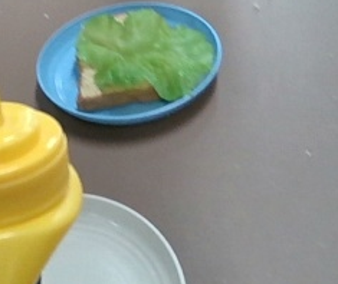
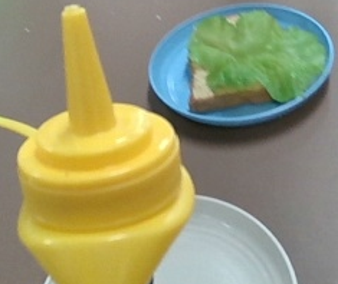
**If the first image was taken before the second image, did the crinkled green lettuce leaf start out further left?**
Yes

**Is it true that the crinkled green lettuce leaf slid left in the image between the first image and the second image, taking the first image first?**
No

